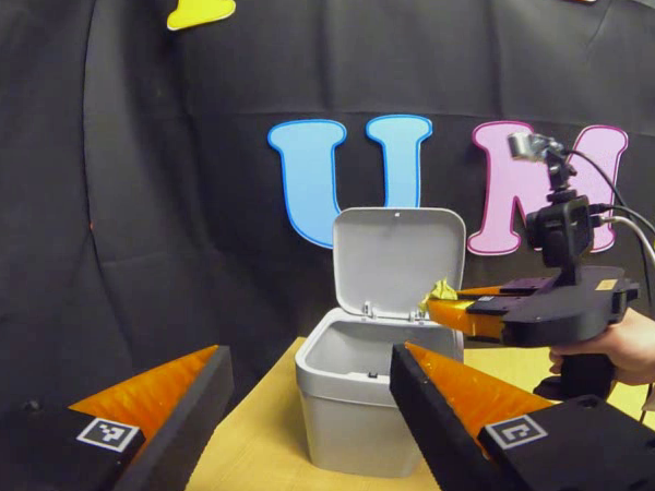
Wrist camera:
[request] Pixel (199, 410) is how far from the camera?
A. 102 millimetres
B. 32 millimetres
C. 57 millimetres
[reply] A
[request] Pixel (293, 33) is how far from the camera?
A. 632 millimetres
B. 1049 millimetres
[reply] A
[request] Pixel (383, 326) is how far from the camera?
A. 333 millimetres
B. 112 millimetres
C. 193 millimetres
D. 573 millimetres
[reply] D
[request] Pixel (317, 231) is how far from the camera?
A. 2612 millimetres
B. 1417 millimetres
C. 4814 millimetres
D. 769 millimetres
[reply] D
